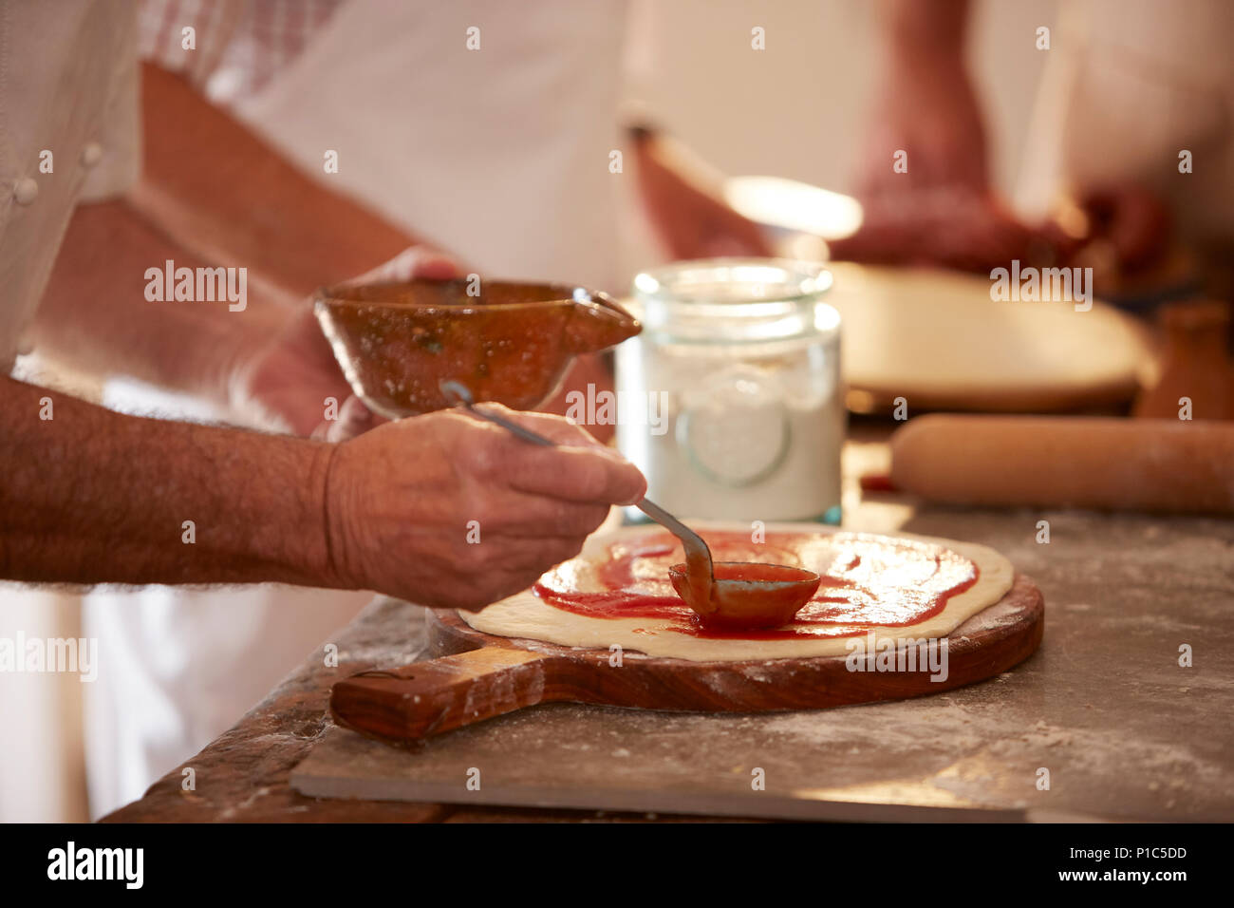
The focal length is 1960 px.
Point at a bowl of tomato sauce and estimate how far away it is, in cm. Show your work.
Location: (464, 337)
Edges: (331, 345), (637, 332)
Apparent span = √((637 − 331)² + (345 − 332)²) = 306 px
True span ≈ 13.6 cm
Depth = focal length × true span ÷ apparent span = 1960 × 13.6 ÷ 306 = 87.1 cm
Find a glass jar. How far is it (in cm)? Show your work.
Location: (736, 391)
Edges: (716, 261), (753, 518)
Apparent span = √((753 − 716)² + (518 − 261)²) = 260 px
True span ≈ 13.4 cm
Depth = focal length × true span ÷ apparent span = 1960 × 13.4 ÷ 260 = 101.0 cm
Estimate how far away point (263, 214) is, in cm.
128.5
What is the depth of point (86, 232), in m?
1.19
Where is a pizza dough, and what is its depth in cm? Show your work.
Location: (711, 648)
Edges: (469, 623), (1007, 588)
Apparent span = √((1007 − 469)² + (623 − 588)²) = 539 px
True span ≈ 23.0 cm
Depth = focal length × true span ÷ apparent span = 1960 × 23.0 ÷ 539 = 83.6 cm
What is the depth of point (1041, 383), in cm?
126.9
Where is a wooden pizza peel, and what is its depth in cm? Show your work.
Location: (650, 678)
Edges: (329, 703), (1040, 639)
Apparent span = √((1040 − 329)² + (703 − 639)²) = 714 px
True span ≈ 28.7 cm
Depth = focal length × true span ÷ apparent span = 1960 × 28.7 ÷ 714 = 78.8 cm
